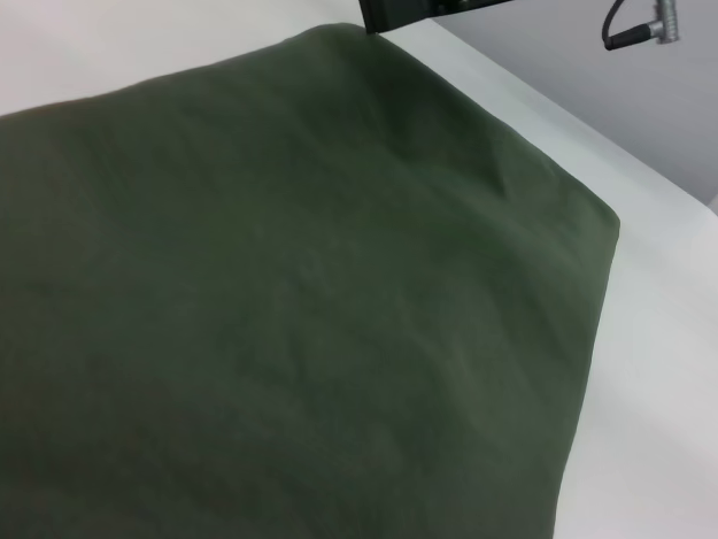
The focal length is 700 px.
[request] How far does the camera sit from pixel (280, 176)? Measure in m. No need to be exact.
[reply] 0.33 m
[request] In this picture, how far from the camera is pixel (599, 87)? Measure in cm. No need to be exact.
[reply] 78 cm
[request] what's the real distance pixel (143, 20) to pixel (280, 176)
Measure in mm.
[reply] 156 mm
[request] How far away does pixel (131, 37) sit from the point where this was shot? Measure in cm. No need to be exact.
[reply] 39 cm
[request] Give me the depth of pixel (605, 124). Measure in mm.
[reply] 787 mm
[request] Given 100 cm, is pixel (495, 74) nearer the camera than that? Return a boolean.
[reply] true
